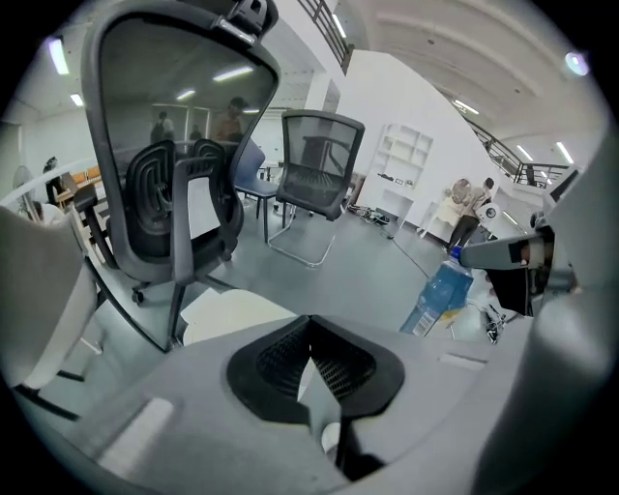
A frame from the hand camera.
point column 311, row 202 vs point column 182, row 240 closest - Point column 182, row 240.
the bottle at column 440, row 296 range from camera - 14.4 centimeters.
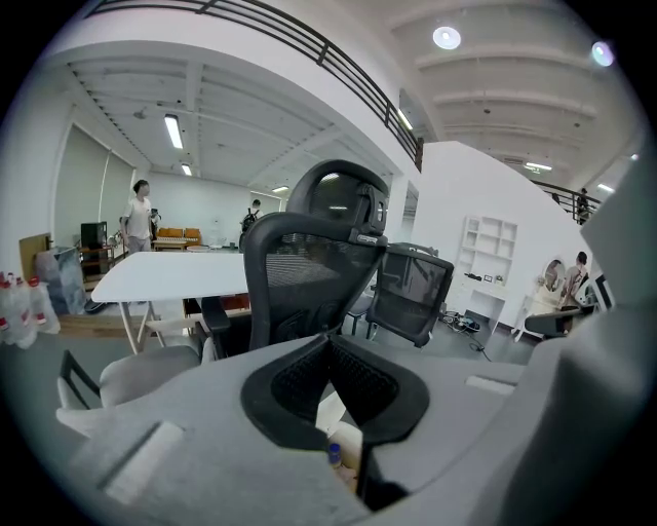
point column 256, row 165 vs point column 242, row 150 closest - Point column 242, row 150.
point column 440, row 190 range from camera - 269.4 centimeters.
